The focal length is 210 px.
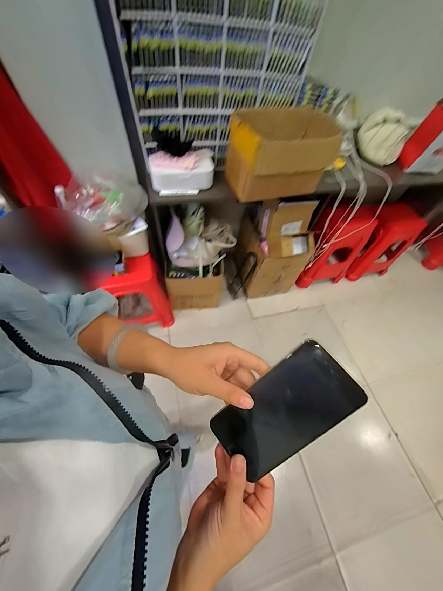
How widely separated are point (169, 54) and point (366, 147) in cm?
100.7

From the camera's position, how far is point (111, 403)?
0.589ft

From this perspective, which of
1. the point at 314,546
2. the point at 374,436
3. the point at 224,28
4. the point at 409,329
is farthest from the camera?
the point at 409,329

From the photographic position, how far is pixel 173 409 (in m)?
1.183

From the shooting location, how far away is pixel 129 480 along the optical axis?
7.25 inches

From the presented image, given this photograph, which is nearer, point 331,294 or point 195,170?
point 195,170

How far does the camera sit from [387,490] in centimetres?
110.1

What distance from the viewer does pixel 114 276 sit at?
101.0 centimetres

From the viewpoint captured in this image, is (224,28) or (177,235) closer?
(224,28)

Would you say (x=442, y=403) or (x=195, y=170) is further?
(x=442, y=403)

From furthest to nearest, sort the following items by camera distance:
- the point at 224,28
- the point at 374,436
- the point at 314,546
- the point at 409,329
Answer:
the point at 409,329 > the point at 374,436 > the point at 314,546 > the point at 224,28

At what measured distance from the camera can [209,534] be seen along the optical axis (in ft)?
0.683

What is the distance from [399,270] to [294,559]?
2.085 metres

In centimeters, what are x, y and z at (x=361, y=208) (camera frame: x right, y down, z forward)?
(71.5, -44.5, 109.1)

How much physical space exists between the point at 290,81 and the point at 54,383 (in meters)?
1.083

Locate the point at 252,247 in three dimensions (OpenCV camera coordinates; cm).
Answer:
(18.6, -29.2, 129.5)

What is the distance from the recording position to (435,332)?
158.2 centimetres

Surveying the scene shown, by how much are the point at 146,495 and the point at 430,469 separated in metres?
1.768

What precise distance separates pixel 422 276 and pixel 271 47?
6.889ft

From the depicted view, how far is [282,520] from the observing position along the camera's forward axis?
1044 millimetres

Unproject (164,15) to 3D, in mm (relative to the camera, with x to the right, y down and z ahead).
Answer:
(-153, -751, 573)

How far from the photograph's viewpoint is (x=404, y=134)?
1030 millimetres

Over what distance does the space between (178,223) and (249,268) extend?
21.85 inches
